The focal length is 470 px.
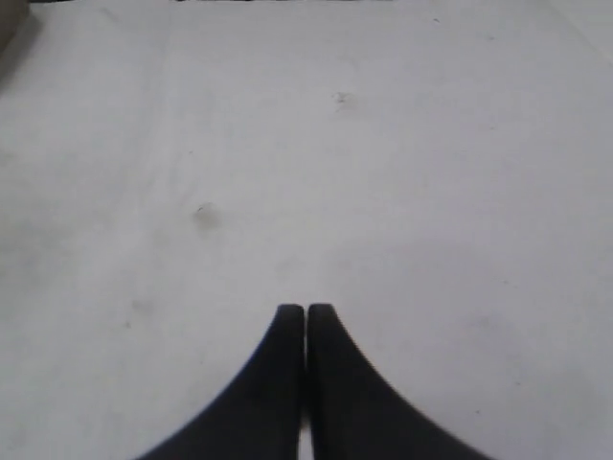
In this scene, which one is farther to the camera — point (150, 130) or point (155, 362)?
point (150, 130)

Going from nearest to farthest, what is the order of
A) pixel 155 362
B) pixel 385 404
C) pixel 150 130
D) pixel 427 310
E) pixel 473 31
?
pixel 385 404
pixel 155 362
pixel 427 310
pixel 150 130
pixel 473 31

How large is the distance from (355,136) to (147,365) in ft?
0.679

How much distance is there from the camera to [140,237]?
0.896 feet

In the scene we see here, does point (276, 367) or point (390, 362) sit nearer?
point (276, 367)

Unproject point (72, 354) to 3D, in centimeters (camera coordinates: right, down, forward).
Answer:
(-11.2, 6.9, 22.5)

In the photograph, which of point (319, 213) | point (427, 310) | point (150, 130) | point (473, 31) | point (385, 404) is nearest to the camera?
point (385, 404)

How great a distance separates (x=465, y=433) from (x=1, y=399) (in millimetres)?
205

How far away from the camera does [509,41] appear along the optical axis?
0.439m

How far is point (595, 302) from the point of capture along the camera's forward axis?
0.252m

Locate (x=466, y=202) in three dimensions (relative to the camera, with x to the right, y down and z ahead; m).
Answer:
(0.102, -0.004, 0.300)

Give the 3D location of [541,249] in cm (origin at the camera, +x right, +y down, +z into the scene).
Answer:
(13.7, 2.4, 27.6)

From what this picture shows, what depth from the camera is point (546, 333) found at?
239 millimetres

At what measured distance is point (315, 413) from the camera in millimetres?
95

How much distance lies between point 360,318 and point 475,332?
0.058m

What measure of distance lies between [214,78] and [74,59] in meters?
0.119

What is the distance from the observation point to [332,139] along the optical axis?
34.0cm

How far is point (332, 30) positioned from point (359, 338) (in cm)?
31.9

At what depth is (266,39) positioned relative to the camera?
43.3 centimetres

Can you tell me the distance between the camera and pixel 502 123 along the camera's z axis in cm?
35.8

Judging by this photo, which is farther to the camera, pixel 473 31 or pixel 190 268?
pixel 473 31

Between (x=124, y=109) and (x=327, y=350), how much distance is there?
1.030 feet

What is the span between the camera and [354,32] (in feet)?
1.471
